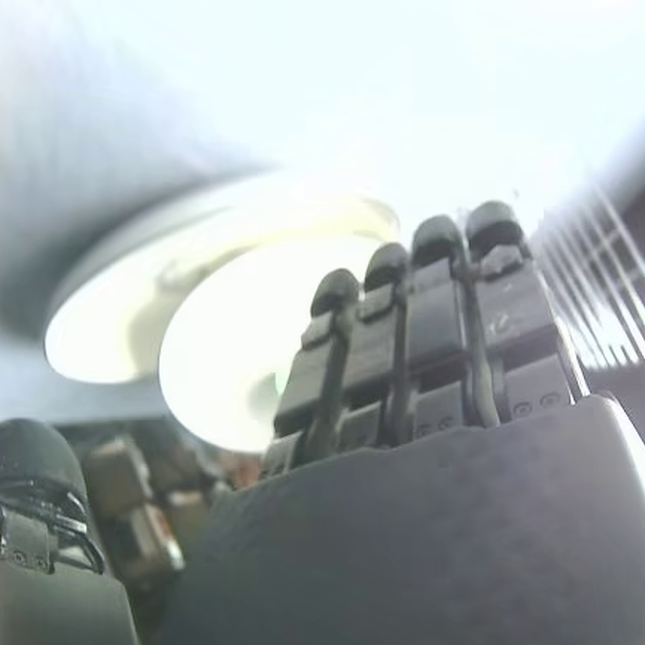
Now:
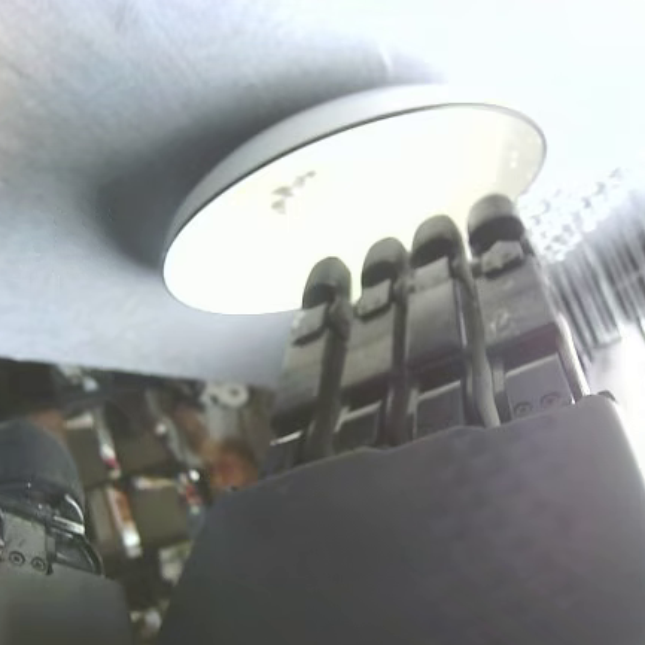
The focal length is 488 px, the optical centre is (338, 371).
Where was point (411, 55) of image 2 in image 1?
[229, 152]
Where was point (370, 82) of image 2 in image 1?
[195, 182]
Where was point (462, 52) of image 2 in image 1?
[282, 137]
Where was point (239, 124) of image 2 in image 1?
[86, 236]
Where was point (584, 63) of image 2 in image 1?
[423, 112]
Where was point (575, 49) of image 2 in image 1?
[405, 105]
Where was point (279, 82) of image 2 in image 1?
[106, 200]
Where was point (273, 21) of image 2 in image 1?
[69, 164]
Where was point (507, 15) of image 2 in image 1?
[309, 101]
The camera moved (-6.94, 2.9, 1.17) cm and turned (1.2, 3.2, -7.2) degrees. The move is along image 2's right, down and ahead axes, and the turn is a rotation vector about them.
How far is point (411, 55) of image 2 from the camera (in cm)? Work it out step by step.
In image 1: (229, 152)
Lens distortion: small
With the camera's turn undone = (229, 152) rotated by (-1.2, -3.2, 7.2) degrees = (229, 148)
Disparity in x = 229 − 411 = -182 px
Pixels from centre = 229 − 338 = -109 px
Depth = (focal length × move right − pixels from centre × move ahead) / disparity = (488 × (-6.94) − (-109) × 1.17) / (-182) = (-3386.72 − (-127.53)) / (-182) = -3259.19 / (-182) = 17.9 cm
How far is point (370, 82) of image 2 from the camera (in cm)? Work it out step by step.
In image 1: (195, 182)
Lens distortion: small
With the camera's turn undone = (195, 182) rotated by (-1.2, -3.2, 7.2) degrees = (191, 172)
Disparity in x = 191 − 370 = -179 px
Pixels from centre = 191 − 338 = -147 px
Depth = (focal length × move right − pixels from centre × move ahead) / disparity = (488 × (-6.94) − (-147) × 1.17) / (-179) = (-3386.72 − (-171.99)) / (-179) = -3214.73 / (-179) = 18.0 cm
